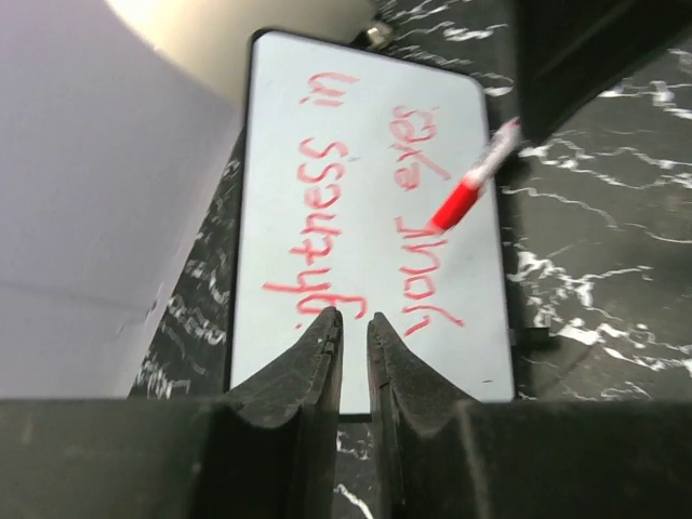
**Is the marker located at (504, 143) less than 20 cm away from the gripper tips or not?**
yes

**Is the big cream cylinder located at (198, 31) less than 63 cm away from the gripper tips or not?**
yes

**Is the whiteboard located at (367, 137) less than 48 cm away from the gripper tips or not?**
yes

